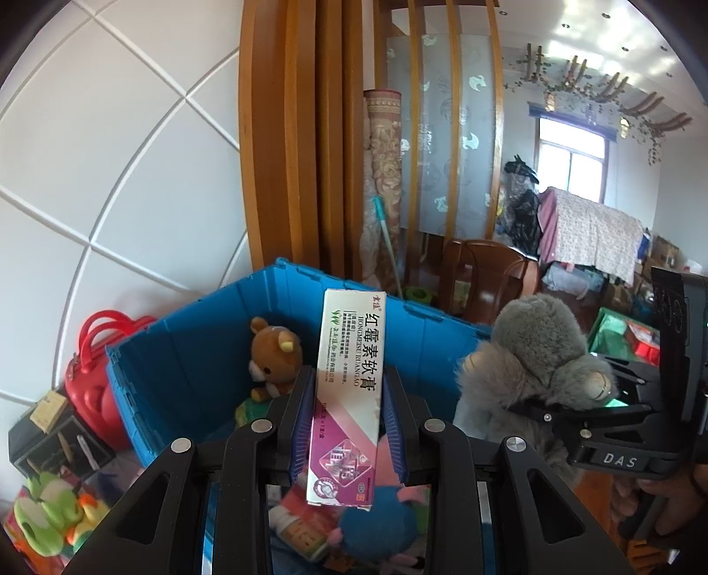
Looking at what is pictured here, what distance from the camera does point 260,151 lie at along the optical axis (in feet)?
1.986

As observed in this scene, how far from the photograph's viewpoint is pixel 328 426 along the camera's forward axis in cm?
10.6

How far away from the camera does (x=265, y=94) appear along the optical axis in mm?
539

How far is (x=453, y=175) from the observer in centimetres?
120.3

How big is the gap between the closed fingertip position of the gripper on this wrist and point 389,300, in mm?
309

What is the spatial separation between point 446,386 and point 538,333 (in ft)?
1.051

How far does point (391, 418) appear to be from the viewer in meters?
0.089

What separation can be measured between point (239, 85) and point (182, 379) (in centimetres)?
72.1

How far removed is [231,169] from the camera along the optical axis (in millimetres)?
667

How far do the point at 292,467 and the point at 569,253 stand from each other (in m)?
3.653

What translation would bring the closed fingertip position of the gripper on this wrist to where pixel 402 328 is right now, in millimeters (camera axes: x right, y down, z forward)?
(86, 8, 300)

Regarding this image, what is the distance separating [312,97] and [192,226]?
1.637 feet

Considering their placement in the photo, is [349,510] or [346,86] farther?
[346,86]

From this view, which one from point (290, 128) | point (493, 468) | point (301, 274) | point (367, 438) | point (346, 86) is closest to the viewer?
point (493, 468)

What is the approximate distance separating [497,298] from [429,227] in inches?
23.29

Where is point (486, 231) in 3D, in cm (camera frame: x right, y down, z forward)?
(71.1, -36.9, 125.7)

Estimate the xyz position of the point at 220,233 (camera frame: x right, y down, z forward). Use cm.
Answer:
(-37.2, -19.9, 71.0)

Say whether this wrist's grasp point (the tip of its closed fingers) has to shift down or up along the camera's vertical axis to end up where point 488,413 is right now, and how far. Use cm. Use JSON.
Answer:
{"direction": "down", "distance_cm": 3.9}

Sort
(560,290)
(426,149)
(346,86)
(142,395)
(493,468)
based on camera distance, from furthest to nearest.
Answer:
1. (560,290)
2. (426,149)
3. (346,86)
4. (142,395)
5. (493,468)

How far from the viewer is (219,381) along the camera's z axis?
50.9cm

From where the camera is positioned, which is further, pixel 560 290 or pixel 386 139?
pixel 560 290

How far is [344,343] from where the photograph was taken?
4.69 inches

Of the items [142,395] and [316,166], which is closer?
[142,395]

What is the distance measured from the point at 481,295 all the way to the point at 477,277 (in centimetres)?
8.3

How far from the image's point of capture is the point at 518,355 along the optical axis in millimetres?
130

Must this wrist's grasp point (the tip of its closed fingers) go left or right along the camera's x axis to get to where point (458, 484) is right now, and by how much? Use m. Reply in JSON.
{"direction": "right", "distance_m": 0.027}

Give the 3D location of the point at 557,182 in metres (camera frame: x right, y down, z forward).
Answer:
(3.109, -1.800, 2.908)
